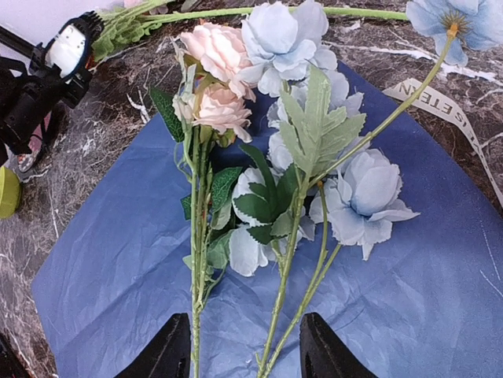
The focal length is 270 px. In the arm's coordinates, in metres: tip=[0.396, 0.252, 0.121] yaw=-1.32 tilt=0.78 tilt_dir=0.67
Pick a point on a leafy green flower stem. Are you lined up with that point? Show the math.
Leafy green flower stem: at (451, 37)
Going straight down, the gripper lands at: (299, 290)
Error right in the picture: about 0.105 m
Error up in the picture: about 0.117 m
Picture right, in the arm's axes = (cos(yaw), sin(yaw)) = (cos(-1.32), sin(-1.32)) = (0.248, -0.969)
Picture up, in the arm's axes = (-sin(yaw), cos(yaw)) = (0.969, 0.248)
Move = error right * picture right + error up * picture up = 0.105 * (0.248, -0.969) + 0.117 * (0.969, 0.248) = (0.139, -0.073) m
Goal = tip + move = (0.396, 0.252) + (0.139, -0.073) = (0.535, 0.179) m
Length of the move = sqrt(0.139^2 + (-0.073)^2) = 0.157 m
Lined up (within 0.02 m)? 0.157 >= 0.02, so no
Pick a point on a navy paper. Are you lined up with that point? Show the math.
Navy paper: at (416, 311)
Going straight down, the gripper lands at: (299, 290)
Error right in the picture: about 0.088 m
Error up in the picture: about -0.022 m
Picture right, in the arm's axes = (cos(yaw), sin(yaw)) = (cos(-1.32), sin(-1.32)) = (0.248, -0.969)
Picture up, in the arm's axes = (-sin(yaw), cos(yaw)) = (0.969, 0.248)
Move = error right * picture right + error up * picture up = 0.088 * (0.248, -0.969) + (-0.022) * (0.969, 0.248) = (0.001, -0.091) m
Goal = tip + move = (0.396, 0.252) + (0.001, -0.091) = (0.397, 0.161) m
Length of the move = sqrt(0.001^2 + (-0.091)^2) = 0.091 m
Lined up (within 0.02 m)? 0.091 >= 0.02, so no
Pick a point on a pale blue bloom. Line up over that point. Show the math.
Pale blue bloom: at (364, 205)
Going straight down, the gripper lands at: (299, 290)
Error right in the picture: about 0.049 m
Error up in the picture: about 0.055 m
Picture right, in the arm's axes = (cos(yaw), sin(yaw)) = (cos(-1.32), sin(-1.32)) = (0.248, -0.969)
Picture up, in the arm's axes = (-sin(yaw), cos(yaw)) = (0.969, 0.248)
Move = error right * picture right + error up * picture up = 0.049 * (0.248, -0.969) + 0.055 * (0.969, 0.248) = (0.065, -0.034) m
Goal = tip + move = (0.396, 0.252) + (0.065, -0.034) = (0.461, 0.218) m
Length of the move = sqrt(0.065^2 + (-0.034)^2) = 0.073 m
Lined up already (within 0.02 m)? 0.073 >= 0.02, so no
